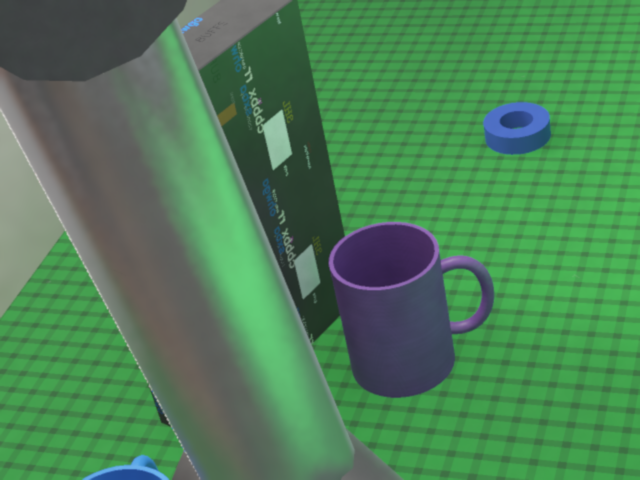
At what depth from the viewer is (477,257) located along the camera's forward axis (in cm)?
113.6

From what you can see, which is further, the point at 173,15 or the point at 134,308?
the point at 134,308

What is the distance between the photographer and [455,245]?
1.16 metres

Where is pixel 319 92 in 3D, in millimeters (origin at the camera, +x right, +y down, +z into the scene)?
(-1, -156, 1409)

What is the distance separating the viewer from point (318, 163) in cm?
102.6

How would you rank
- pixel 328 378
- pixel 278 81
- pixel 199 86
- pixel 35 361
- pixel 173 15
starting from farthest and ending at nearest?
1. pixel 35 361
2. pixel 328 378
3. pixel 278 81
4. pixel 199 86
5. pixel 173 15

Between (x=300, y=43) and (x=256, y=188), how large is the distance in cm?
11.1

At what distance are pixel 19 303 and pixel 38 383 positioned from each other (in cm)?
11.9

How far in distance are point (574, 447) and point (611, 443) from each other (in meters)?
0.03

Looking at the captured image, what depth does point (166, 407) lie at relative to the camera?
2.059 feet

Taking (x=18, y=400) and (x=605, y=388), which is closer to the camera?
(x=605, y=388)

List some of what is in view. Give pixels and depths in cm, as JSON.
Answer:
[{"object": "mug", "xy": [404, 315], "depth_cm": 96.7}]

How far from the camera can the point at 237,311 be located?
1.915ft

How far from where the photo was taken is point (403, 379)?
100.3 centimetres

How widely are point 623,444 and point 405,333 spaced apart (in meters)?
0.17

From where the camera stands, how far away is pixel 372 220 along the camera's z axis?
3.957 ft

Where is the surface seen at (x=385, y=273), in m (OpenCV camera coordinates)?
(0.051, 0.026, 1.042)

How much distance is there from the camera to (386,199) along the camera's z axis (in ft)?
4.03
